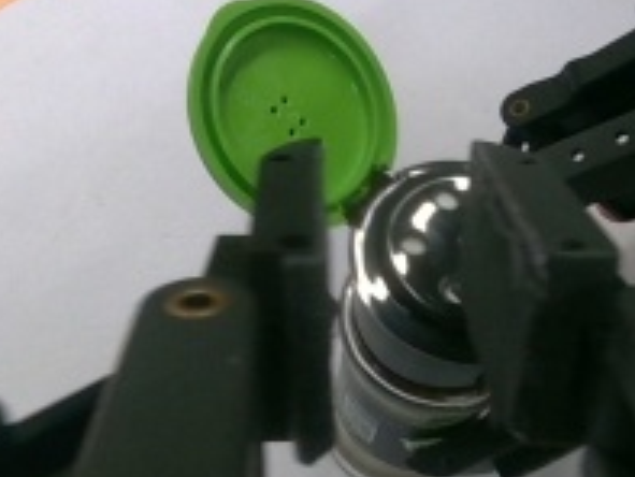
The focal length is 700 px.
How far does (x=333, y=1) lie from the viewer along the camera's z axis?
310 millimetres

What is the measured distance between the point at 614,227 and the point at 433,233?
0.161 meters

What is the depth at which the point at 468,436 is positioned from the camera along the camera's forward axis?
0.507 ft

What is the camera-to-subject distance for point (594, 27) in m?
0.307

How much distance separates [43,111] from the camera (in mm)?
271

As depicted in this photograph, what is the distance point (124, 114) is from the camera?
0.272m

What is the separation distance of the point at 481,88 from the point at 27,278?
7.31 inches

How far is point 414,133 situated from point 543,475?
0.438ft

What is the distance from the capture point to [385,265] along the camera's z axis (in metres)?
0.116

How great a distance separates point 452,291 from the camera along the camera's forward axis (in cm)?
11.4

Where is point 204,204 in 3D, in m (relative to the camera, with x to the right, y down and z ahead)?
(-0.040, -0.012, 0.251)

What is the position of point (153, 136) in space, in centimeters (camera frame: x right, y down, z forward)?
(-6.1, -3.8, 26.7)

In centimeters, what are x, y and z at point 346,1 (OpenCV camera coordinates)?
(1.3, -10.3, 31.0)

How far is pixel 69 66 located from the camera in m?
0.284

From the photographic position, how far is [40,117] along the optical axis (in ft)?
0.884

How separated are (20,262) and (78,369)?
4.5 cm

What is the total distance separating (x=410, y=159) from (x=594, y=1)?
0.131 m

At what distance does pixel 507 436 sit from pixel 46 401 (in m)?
0.136
